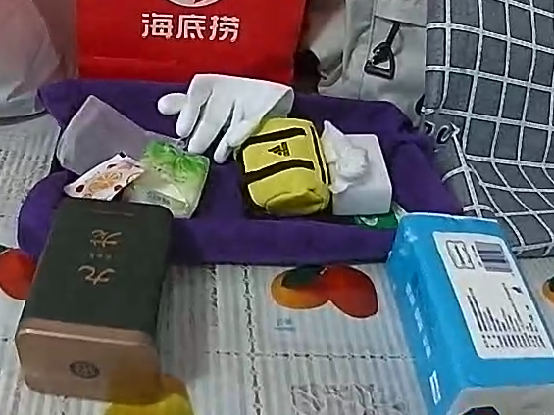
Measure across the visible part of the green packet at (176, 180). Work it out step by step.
True size ≈ 5.0 cm
Edge pixels: (143, 168), (202, 191)
Size in the image = √((202 - 143)² + (191 - 168)²) = 63 px
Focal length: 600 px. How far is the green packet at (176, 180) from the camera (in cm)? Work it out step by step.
Distance = focal length · true size / size in the image = 600 · 5.0 / 63 = 47.6 cm
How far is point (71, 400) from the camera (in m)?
0.36
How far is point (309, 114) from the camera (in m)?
0.60
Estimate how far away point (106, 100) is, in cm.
57.2
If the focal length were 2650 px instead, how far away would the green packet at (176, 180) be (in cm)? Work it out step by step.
Distance = focal length · true size / size in the image = 2650 · 5.0 / 63 = 210.3 cm
